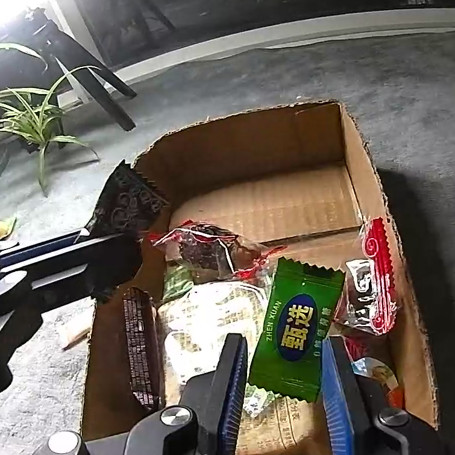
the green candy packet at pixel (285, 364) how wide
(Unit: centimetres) Probably around 2.1 centimetres.
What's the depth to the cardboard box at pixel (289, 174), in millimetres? 309 millimetres.
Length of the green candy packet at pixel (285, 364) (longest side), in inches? Best guess, 1.8 inches.
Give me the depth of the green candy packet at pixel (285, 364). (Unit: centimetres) Maybe 12.2 centimetres.
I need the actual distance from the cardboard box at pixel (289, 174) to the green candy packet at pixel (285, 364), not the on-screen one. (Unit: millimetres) My estimate is 214 millimetres.
